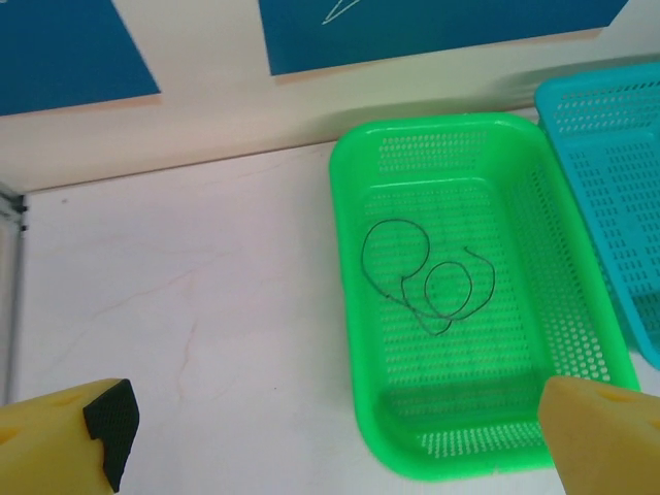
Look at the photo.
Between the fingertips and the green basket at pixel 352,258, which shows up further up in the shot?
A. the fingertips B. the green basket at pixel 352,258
B
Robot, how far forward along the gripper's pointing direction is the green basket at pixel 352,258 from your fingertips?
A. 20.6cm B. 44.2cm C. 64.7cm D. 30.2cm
D
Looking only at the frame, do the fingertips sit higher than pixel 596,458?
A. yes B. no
A
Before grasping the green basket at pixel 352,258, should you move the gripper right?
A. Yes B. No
A
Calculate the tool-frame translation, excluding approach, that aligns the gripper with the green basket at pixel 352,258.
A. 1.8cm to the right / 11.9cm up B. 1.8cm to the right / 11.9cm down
B
